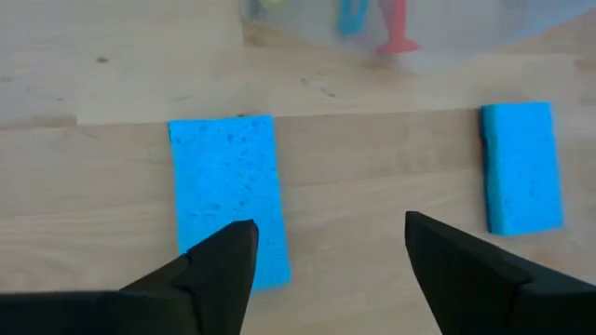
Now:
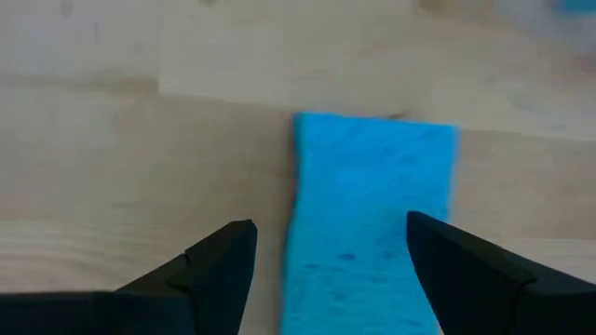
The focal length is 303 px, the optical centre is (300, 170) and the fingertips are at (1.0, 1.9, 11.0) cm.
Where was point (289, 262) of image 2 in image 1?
[177, 215]
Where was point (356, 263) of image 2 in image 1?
[221, 210]
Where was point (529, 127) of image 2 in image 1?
[332, 110]
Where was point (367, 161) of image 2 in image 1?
[217, 146]
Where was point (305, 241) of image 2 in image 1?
[184, 201]
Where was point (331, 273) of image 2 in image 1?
[205, 217]
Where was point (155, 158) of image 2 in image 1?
[82, 166]
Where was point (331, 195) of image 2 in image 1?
[196, 170]
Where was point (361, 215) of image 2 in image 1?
[219, 180]
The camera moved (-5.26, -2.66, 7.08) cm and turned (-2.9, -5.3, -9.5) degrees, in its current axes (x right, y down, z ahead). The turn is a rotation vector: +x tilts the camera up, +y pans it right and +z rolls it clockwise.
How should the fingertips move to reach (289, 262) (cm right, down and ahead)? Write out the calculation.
In image 1: (177, 215)
Lens distortion: small
With the camera's turn undone = (177, 215) rotated by (2.9, 5.3, 9.5) degrees = (205, 180)
Shift in x = 205 - 289 = -84 px
Pixels from centre = 205 - 300 = -95 px
Depth = (focal length * move right - pixels from centre * move ahead) / shift = (303 * (-5.26) - (-95) * 7.08) / (-84) = (-1593.78 - (-672.6)) / (-84) = -921.18 / (-84) = 11.0 cm
Right of the camera = (x - centre x) * depth / focal length = (289 - 300) * 11.0 / 303 = -0.4 cm
Down from the camera = (y - centre y) * depth / focal length = (262 - 170) * 11.0 / 303 = 3.3 cm
From the fingertips = (right, down, depth) - fingertips = (-0.4, 3.3, 11.0) - (1.0, 1.9, 11.0) = (-1.4, 1.4, 0.0) cm
Is that point where the fingertips would close? maybe
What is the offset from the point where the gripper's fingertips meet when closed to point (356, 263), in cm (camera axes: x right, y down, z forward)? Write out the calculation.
In image 1: (221, 210)
Lens distortion: small
With the camera's turn undone = (221, 210) rotated by (2.9, 5.3, 9.5) degrees = (246, 183)
Shift in x = 246 - 356 = -110 px
Pixels from centre = 246 - 300 = -54 px
Depth = (focal length * move right - pixels from centre * move ahead) / shift = (303 * (-5.26) - (-54) * 7.08) / (-110) = (-1593.78 - (-382.32)) / (-110) = -1211.46 / (-110) = 11.0 cm
Right of the camera = (x - centre x) * depth / focal length = (356 - 300) * 11.0 / 303 = 2.0 cm
Down from the camera = (y - centre y) * depth / focal length = (263 - 170) * 11.0 / 303 = 3.4 cm
From the fingertips = (right, down, depth) - fingertips = (2.0, 3.4, 11.0) - (1.0, 1.9, 11.0) = (1.0, 1.5, 0.0) cm
Is that point where the fingertips would close? maybe
